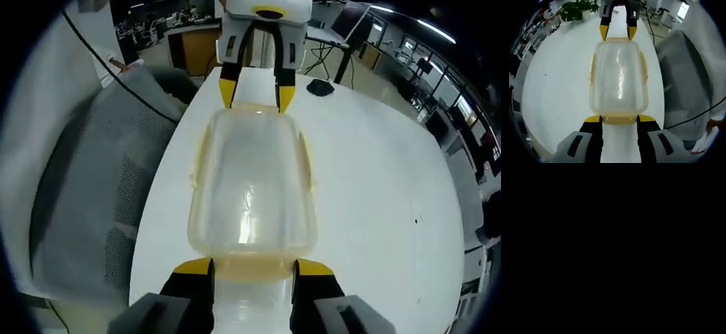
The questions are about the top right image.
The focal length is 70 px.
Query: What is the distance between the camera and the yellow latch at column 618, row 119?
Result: 10.7 centimeters.
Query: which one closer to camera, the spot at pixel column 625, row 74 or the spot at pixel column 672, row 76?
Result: The spot at pixel column 625, row 74.
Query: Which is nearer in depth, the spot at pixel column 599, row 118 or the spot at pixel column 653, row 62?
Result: The spot at pixel column 599, row 118.
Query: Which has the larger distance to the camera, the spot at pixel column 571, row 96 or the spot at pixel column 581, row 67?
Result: The spot at pixel column 581, row 67.
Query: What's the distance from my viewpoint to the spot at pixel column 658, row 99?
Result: 23.2 centimeters.
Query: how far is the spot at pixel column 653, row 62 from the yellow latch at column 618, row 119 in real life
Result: 27.5 centimeters.
